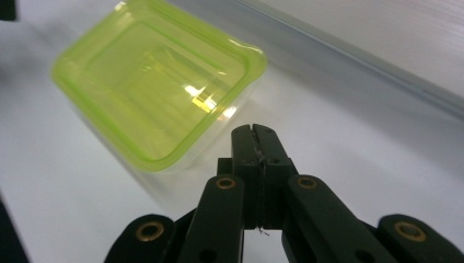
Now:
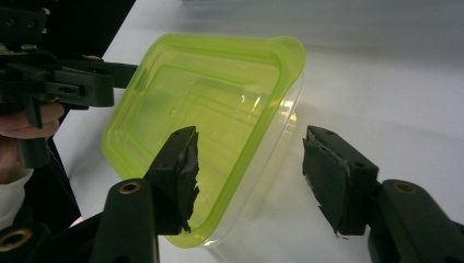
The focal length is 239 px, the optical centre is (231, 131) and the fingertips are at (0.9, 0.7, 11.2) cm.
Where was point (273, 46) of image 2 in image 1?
[247, 51]
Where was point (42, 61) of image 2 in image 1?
out of view
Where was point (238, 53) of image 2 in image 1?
[218, 44]
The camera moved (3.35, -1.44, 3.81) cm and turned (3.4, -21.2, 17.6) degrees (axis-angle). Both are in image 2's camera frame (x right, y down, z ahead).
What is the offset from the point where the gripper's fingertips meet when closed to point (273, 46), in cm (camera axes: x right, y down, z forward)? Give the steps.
In image 1: (247, 51)
Lens distortion: small
Without the rotation = (247, 51) rotated by (-3.4, 21.2, -17.6) degrees = (314, 46)
Disparity in x = 314 - 273 = 41 px
Pixels from centre = 314 - 231 = 83 px
Depth = (focal length * move right - pixels from centre * move ahead) / disparity = (239 * 3.35 - 83 * 3.81) / 41 = (800.65 - 316.23) / 41 = 484.42 / 41 = 11.8 cm
Right of the camera = (x - centre x) * depth / focal length = (273 - 231) * 11.8 / 239 = 2.1 cm
Down from the camera = (y - centre y) * depth / focal length = (46 - 131) * 11.8 / 239 = -4.2 cm
Offset = (right, down, depth) - fingertips = (2.1, -4.2, 11.8) - (0.9, 0.7, 11.2) = (1.2, -4.9, 0.6) cm
Between the fingers? no
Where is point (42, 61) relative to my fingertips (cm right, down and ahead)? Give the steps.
In image 1: out of view, so can't triangulate
Estimated depth ≈ 21.2 cm
Right of the camera ≈ -17.0 cm
Down from the camera ≈ -6.2 cm
Offset = (right, down, depth) - fingertips = (-17.0, -6.2, 21.2) - (0.9, 0.7, 11.2) = (-17.9, -6.9, 10.0) cm
Between the fingers? no
